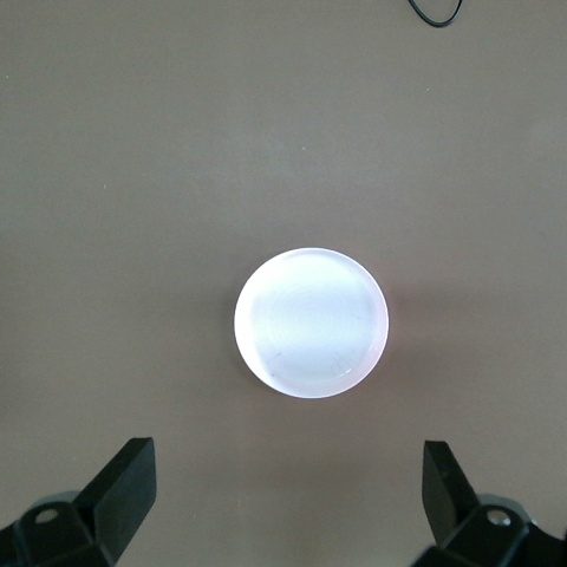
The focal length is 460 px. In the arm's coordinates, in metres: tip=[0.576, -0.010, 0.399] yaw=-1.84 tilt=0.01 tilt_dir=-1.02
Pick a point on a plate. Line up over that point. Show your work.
Plate: pixel (312, 319)
Where the gripper would land: (309, 300)
Gap right in the picture ≈ 0.003 m
Gap up in the picture ≈ -0.024 m
Picture right, in the arm's axes = (cos(yaw), sin(yaw)) = (cos(-1.84), sin(-1.84)) = (-0.266, -0.964)
Picture up, in the arm's axes = (-sin(yaw), cos(yaw)) = (0.964, -0.266)
Move = gap right * picture right + gap up * picture up = 0.003 * (-0.266, -0.964) + (-0.024) * (0.964, -0.266) = (-0.024, 0.003) m
Goal = tip + move = (0.576, -0.010) + (-0.024, 0.003) = (0.552, -0.007) m
Length of the move = sqrt((-0.024)^2 + 0.003^2) = 0.024 m
Lined up already (within 0.02 m)? 0.024 >= 0.02, so no
